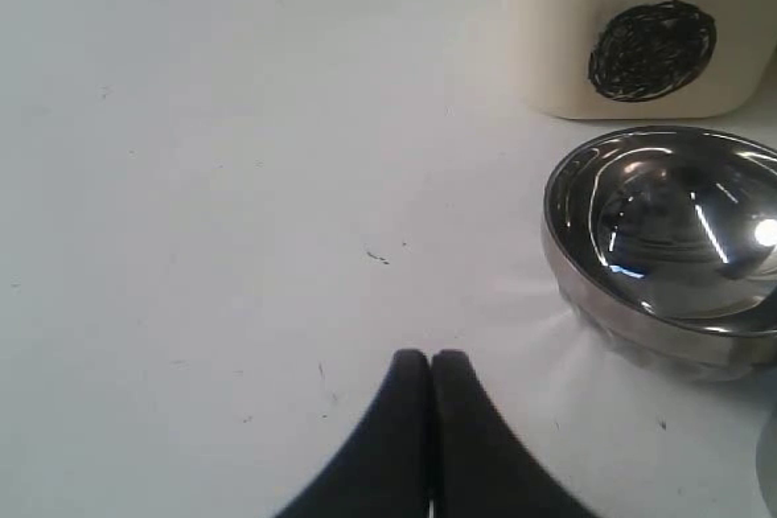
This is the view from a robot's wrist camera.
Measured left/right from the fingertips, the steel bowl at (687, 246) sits 10.6 centimeters right.
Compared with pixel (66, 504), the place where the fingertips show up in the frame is higher.
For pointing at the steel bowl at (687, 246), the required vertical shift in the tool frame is down.
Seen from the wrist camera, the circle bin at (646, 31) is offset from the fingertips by 11.7 centimeters right.
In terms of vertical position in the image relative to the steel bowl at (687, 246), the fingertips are further down.
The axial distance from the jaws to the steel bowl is 14.2 centimeters.
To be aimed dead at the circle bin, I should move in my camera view up.
